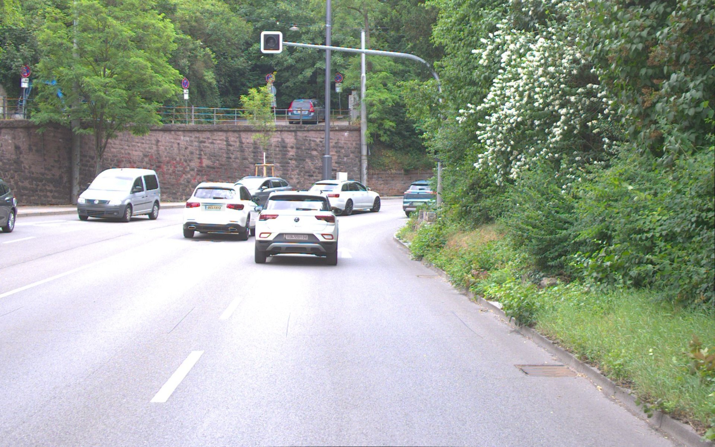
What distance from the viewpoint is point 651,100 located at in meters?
15.0

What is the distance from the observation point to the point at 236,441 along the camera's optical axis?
824 centimetres

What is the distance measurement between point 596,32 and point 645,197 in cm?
287

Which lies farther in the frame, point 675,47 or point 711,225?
point 675,47

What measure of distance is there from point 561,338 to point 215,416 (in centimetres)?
507

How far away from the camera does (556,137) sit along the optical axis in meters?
20.9

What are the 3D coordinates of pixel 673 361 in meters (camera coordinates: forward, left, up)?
(10.14, -2.53, -1.13)

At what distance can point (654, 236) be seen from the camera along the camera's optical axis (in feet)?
43.0

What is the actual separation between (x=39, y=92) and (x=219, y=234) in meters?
30.8

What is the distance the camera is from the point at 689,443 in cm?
814

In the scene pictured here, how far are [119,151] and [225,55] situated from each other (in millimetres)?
18352

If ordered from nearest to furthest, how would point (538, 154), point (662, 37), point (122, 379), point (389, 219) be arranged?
point (122, 379) < point (662, 37) < point (538, 154) < point (389, 219)

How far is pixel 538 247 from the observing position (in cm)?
1825

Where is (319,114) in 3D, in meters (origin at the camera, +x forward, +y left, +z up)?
(78.16, 2.18, 6.33)

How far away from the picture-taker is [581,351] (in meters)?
12.0

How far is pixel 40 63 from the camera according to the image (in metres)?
64.8

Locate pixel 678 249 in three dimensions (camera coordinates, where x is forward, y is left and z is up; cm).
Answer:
(1257, -319, -30)

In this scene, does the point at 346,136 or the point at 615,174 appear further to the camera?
the point at 346,136

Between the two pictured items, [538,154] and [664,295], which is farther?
[538,154]

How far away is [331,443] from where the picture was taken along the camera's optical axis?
8179 mm

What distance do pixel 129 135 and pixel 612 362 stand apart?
47780 millimetres

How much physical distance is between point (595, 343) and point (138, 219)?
112ft

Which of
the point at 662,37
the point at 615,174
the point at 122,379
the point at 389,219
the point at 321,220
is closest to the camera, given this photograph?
the point at 122,379
